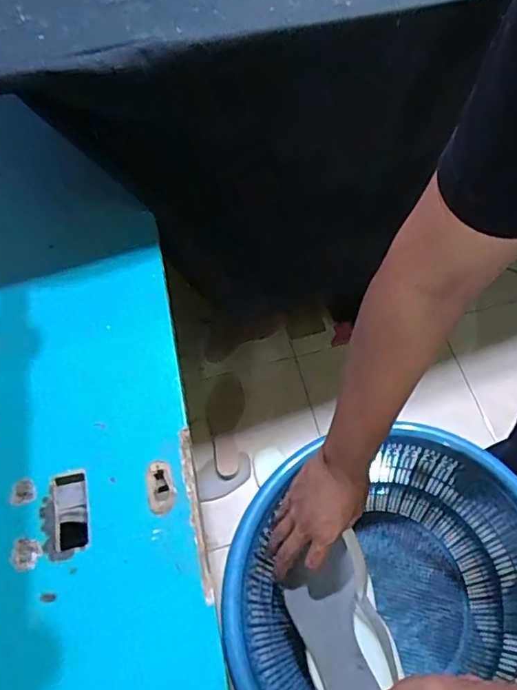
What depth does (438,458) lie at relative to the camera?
68.5cm

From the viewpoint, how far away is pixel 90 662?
0.572 m

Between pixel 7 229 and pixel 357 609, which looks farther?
pixel 7 229

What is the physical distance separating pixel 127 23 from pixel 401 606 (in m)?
0.803

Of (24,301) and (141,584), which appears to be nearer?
(141,584)

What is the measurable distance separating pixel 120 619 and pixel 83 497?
5.59 inches

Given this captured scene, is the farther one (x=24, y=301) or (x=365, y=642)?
(x=24, y=301)

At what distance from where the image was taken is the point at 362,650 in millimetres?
614

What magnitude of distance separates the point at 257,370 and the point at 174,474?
71.9 cm

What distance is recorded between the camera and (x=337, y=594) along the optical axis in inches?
25.66

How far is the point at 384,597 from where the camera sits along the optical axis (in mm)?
750

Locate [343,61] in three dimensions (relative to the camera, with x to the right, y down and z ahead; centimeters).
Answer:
(11.3, -36.3, 68.7)

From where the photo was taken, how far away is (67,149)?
2.354ft

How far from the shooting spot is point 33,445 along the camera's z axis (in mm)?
683

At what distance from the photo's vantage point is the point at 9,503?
0.648 meters

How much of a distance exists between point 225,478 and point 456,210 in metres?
0.987

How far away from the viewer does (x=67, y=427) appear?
0.693 metres

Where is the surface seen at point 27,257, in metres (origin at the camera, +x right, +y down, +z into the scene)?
(-0.301, -0.117, 0.785)

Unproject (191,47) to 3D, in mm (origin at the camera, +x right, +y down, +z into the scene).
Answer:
(-67, -320, 604)

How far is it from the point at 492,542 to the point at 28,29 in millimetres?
813

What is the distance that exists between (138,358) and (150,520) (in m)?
0.205
